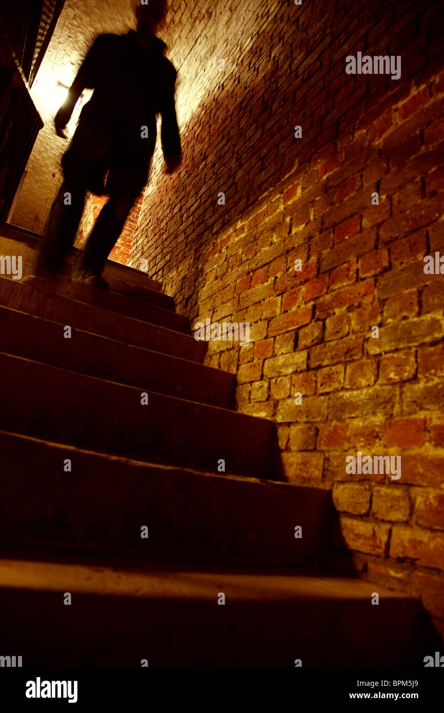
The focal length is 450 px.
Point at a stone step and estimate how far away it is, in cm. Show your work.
Location: (115, 303)
Edges: (2, 276), (189, 324)
Span in the image = sqrt((189 - 2)**2 + (324 - 276)**2) = 193 px
Real span ~ 106.4 cm
Depth = focal length * real span / span in the image = 450 * 106.4 / 193 = 248.1 cm
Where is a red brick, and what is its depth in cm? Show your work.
Location: (363, 535)
Edges: (340, 530), (387, 540)
Span in the image = sqrt((387 - 340)**2 + (540 - 530)**2) = 48 px
Real span ~ 15.3 cm
Depth = focal length * real span / span in the image = 450 * 15.3 / 48 = 143.4 cm
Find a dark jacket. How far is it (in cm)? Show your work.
Location: (123, 114)
Edges: (106, 192), (135, 33)
Span in the image = sqrt((135 - 106)**2 + (192 - 33)**2) = 162 px
Real span ~ 84.2 cm
Depth = focal length * real span / span in the image = 450 * 84.2 / 162 = 233.9 cm
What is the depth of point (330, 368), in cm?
170.4
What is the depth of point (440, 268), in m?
1.442
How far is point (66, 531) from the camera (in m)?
1.197
